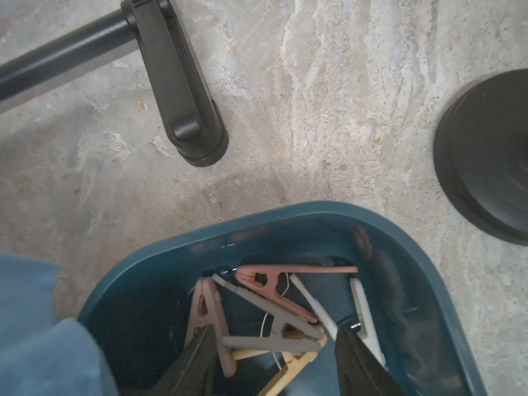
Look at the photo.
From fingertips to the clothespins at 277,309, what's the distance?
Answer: 4.1 cm away.
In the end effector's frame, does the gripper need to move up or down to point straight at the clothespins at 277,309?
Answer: The gripper should go down.
